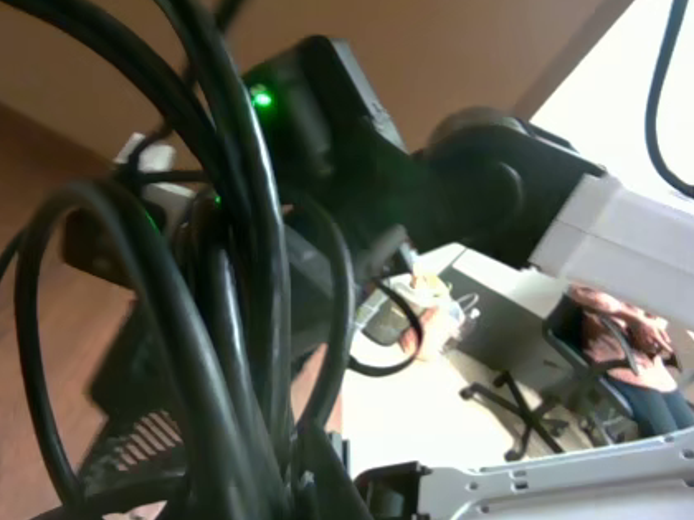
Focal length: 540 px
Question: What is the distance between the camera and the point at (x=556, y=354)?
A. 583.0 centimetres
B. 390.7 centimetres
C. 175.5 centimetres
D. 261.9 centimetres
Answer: D

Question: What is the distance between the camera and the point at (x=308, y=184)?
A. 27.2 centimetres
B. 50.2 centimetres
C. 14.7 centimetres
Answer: A

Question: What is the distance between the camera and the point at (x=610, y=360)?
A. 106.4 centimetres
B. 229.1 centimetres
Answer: B

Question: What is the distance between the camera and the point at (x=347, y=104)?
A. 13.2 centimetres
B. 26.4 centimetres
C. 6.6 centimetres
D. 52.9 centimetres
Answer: B

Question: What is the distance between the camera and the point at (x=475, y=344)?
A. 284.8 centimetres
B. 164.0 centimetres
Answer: A

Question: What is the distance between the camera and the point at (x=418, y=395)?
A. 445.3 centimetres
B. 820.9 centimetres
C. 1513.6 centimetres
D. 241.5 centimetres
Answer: D

